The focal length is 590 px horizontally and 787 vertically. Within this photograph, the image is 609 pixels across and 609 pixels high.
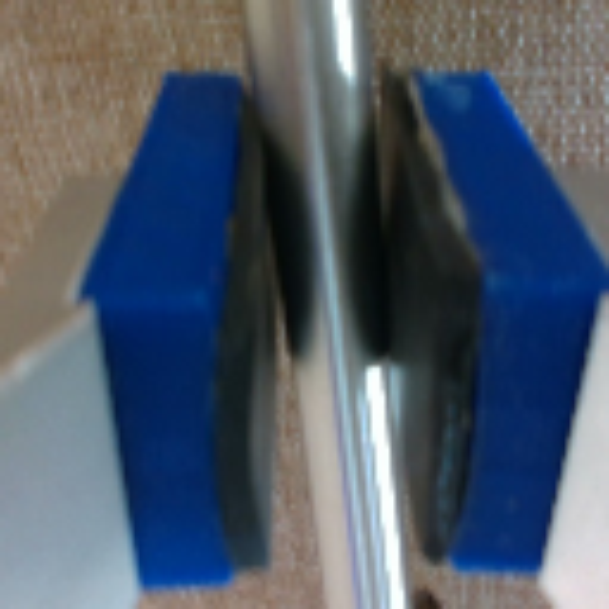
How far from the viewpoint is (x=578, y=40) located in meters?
0.206

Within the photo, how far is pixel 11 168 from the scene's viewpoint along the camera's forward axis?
24.4 centimetres

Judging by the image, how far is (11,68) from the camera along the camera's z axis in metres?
0.235

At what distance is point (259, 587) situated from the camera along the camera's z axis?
0.288 m

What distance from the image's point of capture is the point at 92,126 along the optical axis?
0.237 m

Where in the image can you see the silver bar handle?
(335, 121)

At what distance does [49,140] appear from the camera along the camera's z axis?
241 mm
